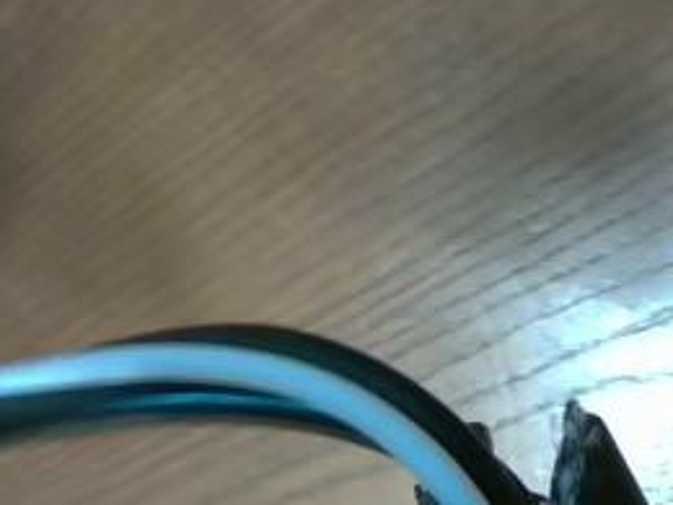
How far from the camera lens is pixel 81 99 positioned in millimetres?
222

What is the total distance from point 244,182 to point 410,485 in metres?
0.089

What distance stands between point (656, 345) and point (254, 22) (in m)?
0.119

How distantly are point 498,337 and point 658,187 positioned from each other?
54 mm

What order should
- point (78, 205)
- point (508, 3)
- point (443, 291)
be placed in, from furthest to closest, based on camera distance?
point (78, 205) → point (443, 291) → point (508, 3)

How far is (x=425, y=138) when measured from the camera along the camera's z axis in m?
0.191

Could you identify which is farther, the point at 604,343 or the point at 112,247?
the point at 112,247

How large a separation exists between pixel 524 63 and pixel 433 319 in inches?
2.61

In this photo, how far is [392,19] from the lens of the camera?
184 millimetres

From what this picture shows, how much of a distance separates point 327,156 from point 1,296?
10.7 centimetres

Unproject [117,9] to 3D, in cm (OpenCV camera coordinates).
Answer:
(-5.0, -5.8, 21.0)

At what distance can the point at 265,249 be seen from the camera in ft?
0.711

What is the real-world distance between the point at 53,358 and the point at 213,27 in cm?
10.7

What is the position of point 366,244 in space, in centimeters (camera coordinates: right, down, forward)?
(0.8, -0.2, 20.5)

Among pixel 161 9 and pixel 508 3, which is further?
pixel 161 9

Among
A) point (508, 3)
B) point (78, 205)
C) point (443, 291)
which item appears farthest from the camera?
point (78, 205)

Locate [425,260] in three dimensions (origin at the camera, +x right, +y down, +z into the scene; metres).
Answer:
(0.022, 0.002, 0.201)

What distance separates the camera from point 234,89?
0.205 m

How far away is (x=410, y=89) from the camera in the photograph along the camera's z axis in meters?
0.188

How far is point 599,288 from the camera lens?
187 mm

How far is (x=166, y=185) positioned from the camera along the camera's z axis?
8.69 inches

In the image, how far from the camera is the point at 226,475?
0.806ft
